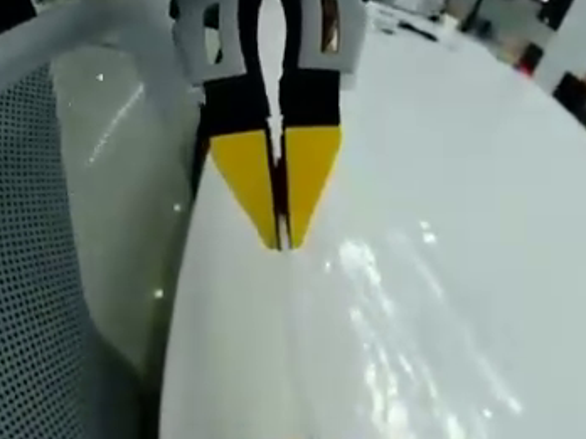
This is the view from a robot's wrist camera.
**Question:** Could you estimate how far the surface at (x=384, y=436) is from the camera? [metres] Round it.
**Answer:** 0.16

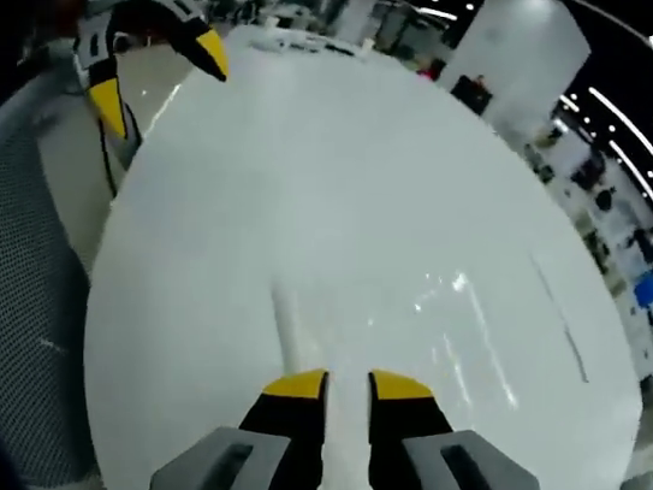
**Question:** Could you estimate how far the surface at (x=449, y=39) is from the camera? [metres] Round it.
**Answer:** 1.98

